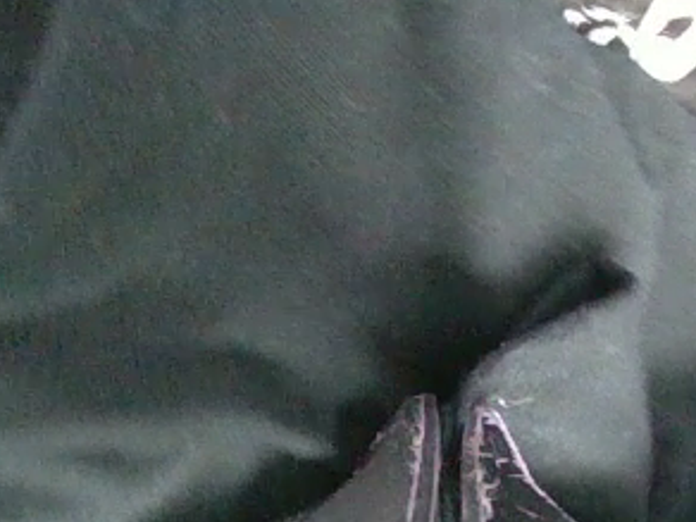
A straight line from the spot at pixel (551, 337) to the black cloth at (296, 203) would be 2.2in long.
The distance from the camera to the black cloth at (296, 203) comes out to 5.1in.
From the viewpoint of this photo, the spot at pixel (194, 258) is 5.0in away.
From the lens, the spot at pixel (1, 392) is about 4.9in away.
The depth of the spot at pixel (423, 184) is 5.3in.
Looking through the camera, the spot at pixel (425, 291) is about 5.7in away.
